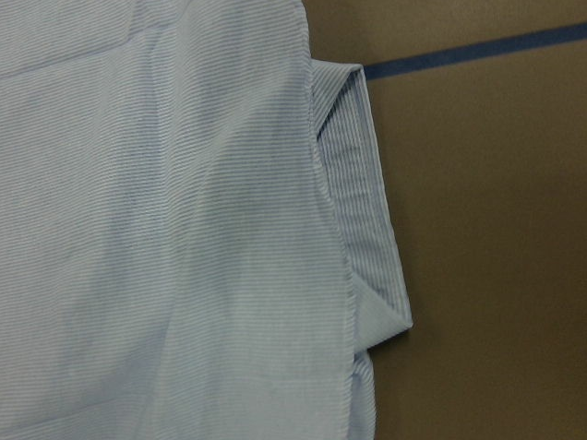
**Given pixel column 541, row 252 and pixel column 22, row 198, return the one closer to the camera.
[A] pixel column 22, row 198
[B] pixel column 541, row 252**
[B] pixel column 541, row 252

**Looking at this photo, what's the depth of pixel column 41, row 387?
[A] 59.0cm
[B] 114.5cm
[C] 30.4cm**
[C] 30.4cm

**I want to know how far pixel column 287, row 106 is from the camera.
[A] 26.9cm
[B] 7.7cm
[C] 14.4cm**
[A] 26.9cm

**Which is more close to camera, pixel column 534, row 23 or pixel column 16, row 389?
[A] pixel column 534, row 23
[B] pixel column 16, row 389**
[A] pixel column 534, row 23

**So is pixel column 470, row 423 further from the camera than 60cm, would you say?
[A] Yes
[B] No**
[B] No

